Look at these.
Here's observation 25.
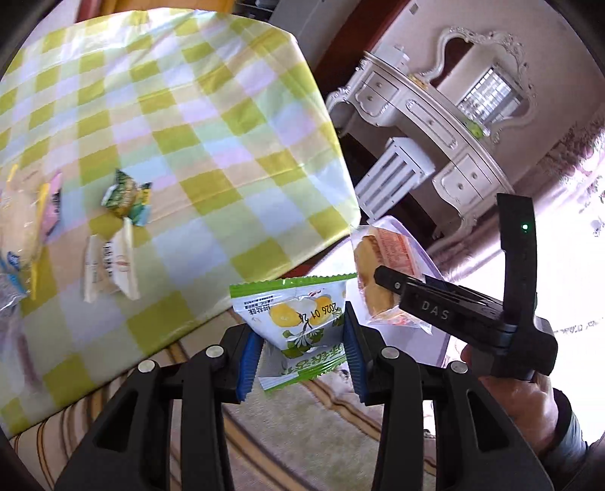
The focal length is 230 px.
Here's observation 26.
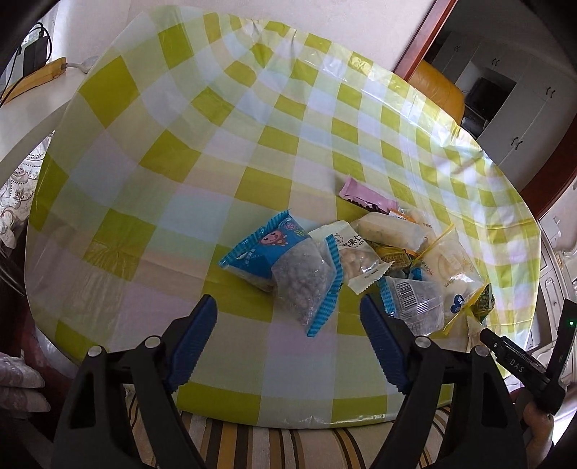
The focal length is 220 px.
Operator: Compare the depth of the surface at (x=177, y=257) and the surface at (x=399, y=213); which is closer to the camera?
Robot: Going with the surface at (x=177, y=257).
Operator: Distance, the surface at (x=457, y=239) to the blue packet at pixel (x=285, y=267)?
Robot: They're about 22.1 centimetres apart.
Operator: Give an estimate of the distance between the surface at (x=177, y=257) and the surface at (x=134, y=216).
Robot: Around 6.0 centimetres.
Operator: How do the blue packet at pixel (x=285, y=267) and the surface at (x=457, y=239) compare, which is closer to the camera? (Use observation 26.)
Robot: The blue packet at pixel (x=285, y=267) is nearer the lens.
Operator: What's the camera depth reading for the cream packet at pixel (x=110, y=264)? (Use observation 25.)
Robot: Close to 12.8 centimetres.
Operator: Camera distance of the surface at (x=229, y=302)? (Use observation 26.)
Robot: The surface at (x=229, y=302) sits about 15.9 centimetres away.
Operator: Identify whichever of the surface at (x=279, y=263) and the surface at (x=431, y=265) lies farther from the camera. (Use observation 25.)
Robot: Farther: the surface at (x=431, y=265)
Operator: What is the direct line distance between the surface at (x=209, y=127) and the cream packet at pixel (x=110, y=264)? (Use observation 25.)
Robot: approx 25.1 centimetres
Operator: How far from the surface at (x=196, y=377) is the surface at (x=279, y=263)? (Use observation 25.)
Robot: My estimate is 18.1 centimetres.
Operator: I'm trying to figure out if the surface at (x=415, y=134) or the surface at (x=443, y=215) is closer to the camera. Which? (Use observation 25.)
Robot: The surface at (x=415, y=134), I think.
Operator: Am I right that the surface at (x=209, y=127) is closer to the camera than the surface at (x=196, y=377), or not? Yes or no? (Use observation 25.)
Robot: no
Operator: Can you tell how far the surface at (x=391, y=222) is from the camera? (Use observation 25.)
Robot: About 42.8 centimetres from the camera.
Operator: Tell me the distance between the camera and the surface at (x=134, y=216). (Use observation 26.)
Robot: The depth is 16.4 centimetres.
